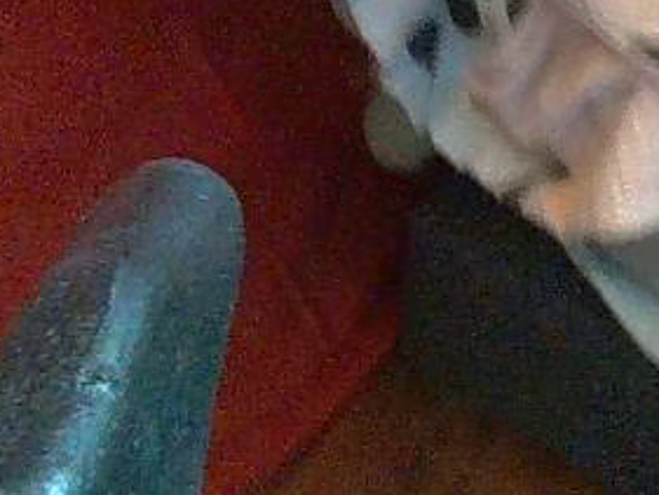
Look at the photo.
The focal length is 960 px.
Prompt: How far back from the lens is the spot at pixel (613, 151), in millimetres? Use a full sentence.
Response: From the lens, the spot at pixel (613, 151) is about 281 mm away.

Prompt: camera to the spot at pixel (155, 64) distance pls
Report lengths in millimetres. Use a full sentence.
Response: From the viewpoint of this photo, the spot at pixel (155, 64) is 364 mm away.

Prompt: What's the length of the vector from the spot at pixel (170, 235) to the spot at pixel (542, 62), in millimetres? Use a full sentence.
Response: The straight-line distance between the spot at pixel (170, 235) and the spot at pixel (542, 62) is 235 mm.

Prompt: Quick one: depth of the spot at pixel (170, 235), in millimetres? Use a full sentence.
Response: Looking through the camera, the spot at pixel (170, 235) is about 86 mm away.

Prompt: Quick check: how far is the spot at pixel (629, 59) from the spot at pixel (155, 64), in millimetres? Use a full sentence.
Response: Taking depth into account, the spot at pixel (629, 59) and the spot at pixel (155, 64) are 185 mm apart.

